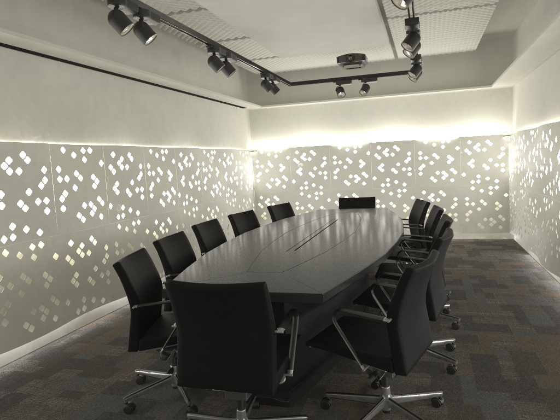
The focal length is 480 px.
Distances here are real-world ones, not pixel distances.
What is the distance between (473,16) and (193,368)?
14.1ft

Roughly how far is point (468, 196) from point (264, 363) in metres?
5.44

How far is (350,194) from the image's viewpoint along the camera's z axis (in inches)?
276

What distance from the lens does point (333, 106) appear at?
7.10m

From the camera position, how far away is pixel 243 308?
1.82 meters

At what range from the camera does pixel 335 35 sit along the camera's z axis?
3.78 meters

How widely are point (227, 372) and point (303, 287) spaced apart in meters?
0.46

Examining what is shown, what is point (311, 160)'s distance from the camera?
7.12 m

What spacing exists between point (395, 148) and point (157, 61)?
3.45 meters

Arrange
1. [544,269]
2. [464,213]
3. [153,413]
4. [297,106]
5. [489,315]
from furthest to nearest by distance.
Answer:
1. [297,106]
2. [464,213]
3. [544,269]
4. [489,315]
5. [153,413]

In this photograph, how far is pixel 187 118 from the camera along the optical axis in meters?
5.54

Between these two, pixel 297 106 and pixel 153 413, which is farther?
pixel 297 106

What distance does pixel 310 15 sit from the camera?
3.22m

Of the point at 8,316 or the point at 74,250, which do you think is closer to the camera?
the point at 8,316

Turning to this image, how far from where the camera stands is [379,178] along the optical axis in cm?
688

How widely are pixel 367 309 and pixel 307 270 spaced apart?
4.61 feet

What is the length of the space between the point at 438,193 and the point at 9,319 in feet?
17.6

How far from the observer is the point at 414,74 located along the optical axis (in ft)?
14.1

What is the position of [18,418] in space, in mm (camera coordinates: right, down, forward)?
(-1293, 1031, 2397)

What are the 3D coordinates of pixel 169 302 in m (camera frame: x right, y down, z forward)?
(-0.52, 0.44, 2.30)

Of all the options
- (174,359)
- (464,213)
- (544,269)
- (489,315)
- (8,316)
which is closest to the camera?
(174,359)

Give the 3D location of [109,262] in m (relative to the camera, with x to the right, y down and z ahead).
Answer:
(-1.42, 0.43, 4.03)

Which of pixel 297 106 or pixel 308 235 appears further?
pixel 297 106
